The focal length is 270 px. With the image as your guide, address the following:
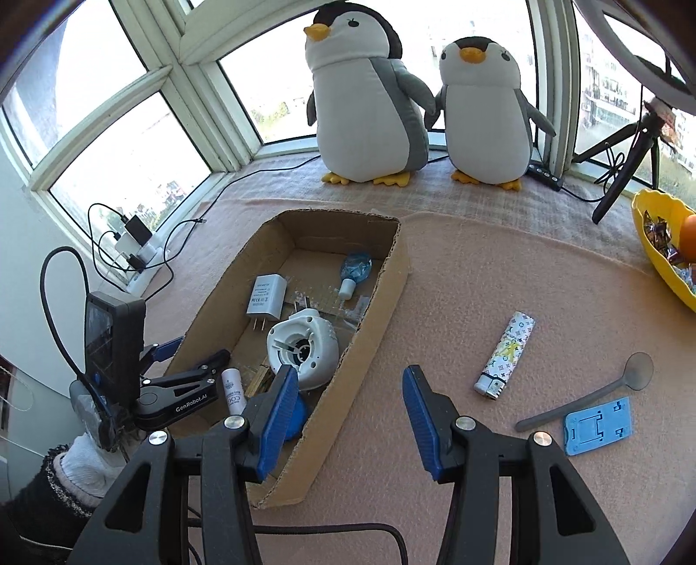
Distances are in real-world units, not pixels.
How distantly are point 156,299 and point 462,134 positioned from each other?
566 mm

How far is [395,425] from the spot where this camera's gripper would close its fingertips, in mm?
101

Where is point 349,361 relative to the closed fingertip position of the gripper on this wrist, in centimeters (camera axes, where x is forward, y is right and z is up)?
(5.2, -0.1, -0.4)

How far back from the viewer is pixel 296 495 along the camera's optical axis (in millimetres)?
161

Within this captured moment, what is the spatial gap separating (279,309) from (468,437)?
9.63 inches

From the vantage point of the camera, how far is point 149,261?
45.0cm

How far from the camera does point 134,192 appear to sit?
440 millimetres

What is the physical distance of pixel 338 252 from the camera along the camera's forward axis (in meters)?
0.31

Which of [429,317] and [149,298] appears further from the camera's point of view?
[149,298]

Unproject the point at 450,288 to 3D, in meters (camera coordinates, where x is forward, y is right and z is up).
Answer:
(0.252, 0.100, 0.013)

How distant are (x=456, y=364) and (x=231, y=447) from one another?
0.635 feet

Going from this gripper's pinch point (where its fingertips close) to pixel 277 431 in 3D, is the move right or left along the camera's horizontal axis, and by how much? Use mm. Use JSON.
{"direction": "left", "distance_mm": 26}

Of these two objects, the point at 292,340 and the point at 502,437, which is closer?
the point at 502,437

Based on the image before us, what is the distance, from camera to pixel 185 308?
0.36 meters

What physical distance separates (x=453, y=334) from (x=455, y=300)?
0.119ft

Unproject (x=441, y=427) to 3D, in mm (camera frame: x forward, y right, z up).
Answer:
(74, 29, -39)

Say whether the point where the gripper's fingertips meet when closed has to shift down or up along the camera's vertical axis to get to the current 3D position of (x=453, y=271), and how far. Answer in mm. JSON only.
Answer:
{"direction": "up", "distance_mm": 68}

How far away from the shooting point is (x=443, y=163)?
0.38 m

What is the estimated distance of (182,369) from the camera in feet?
0.78

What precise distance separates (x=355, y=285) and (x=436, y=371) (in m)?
0.11

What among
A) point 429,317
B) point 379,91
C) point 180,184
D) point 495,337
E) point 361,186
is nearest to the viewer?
point 495,337

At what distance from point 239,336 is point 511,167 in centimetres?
40.5

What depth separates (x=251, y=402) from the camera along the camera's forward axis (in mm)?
88

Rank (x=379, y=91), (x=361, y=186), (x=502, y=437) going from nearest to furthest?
(x=502, y=437) → (x=379, y=91) → (x=361, y=186)

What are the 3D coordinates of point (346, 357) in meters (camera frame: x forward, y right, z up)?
(0.175, -0.002, -0.036)

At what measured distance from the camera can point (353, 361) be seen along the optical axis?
0.621 ft

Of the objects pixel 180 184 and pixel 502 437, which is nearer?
pixel 502 437
